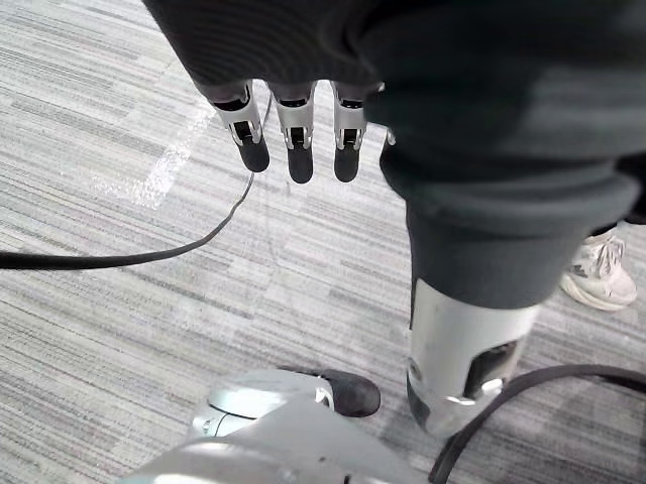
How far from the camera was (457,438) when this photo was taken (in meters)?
0.50

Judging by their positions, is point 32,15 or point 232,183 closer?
point 232,183

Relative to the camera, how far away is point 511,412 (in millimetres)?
519

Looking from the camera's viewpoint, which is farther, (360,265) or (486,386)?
(360,265)

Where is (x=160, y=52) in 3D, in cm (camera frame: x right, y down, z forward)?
(-44.0, -51.3, 78.7)

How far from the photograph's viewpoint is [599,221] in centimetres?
6.3

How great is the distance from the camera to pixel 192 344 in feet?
1.74

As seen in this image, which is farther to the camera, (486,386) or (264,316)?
(264,316)

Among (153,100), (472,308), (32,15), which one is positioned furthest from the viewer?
(32,15)

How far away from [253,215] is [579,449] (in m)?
0.72

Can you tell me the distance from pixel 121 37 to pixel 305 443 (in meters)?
1.06

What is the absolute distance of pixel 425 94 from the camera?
56 mm

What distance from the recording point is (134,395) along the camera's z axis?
0.50m

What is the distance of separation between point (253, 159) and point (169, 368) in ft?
1.59

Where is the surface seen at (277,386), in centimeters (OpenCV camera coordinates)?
(-4.9, 12.3, 27.7)

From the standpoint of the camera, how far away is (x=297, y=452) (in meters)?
0.18

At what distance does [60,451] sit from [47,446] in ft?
0.07

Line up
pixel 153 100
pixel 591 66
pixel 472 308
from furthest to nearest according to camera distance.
1. pixel 153 100
2. pixel 472 308
3. pixel 591 66

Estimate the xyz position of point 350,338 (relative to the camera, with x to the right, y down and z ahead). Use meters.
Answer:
(0.035, 0.156, 0.549)

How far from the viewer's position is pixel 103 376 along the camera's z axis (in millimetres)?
506

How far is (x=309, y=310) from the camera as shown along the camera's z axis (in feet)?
1.85

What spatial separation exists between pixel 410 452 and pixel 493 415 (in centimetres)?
15.5

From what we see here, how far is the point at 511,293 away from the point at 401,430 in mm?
516
